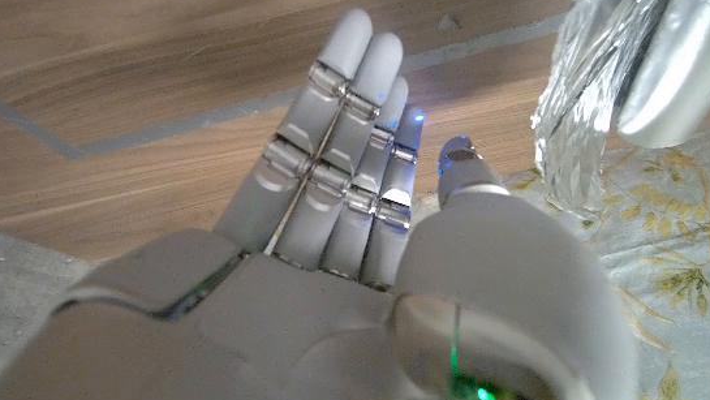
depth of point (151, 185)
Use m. 0.392m
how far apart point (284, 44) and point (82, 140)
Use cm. 24.7cm
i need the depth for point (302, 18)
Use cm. 24.7cm
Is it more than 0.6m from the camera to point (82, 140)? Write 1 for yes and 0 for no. 0
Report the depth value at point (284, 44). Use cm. 26.2cm
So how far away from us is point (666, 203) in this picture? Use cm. 40.9cm
